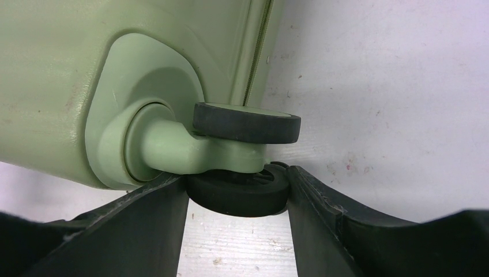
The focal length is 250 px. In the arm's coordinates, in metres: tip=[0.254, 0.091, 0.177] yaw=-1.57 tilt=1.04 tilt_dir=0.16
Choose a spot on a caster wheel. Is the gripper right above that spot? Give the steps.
Caster wheel: pixel (236, 199)
Going straight down, the gripper lands at: (237, 168)
Offset right in the picture: about 0.012 m
Offset up in the picture: about -0.014 m
Picture right, in the arm's axes = (cos(yaw), sin(yaw)) = (cos(-1.57), sin(-1.57)) = (0.001, -1.000)
Picture up, in the arm's axes = (-sin(yaw), cos(yaw)) = (1.000, 0.001)
Move = offset right * picture right + offset up * picture up = 0.012 * (0.001, -1.000) + (-0.014) * (1.000, 0.001) = (-0.014, -0.012) m
Goal = tip + move = (0.254, 0.091) + (-0.014, -0.012) = (0.240, 0.079) m
Distance to move = sqrt((-0.014)^2 + (-0.012)^2) = 0.018 m
Lined up (within 0.02 m)? 0.018 < 0.02, so yes
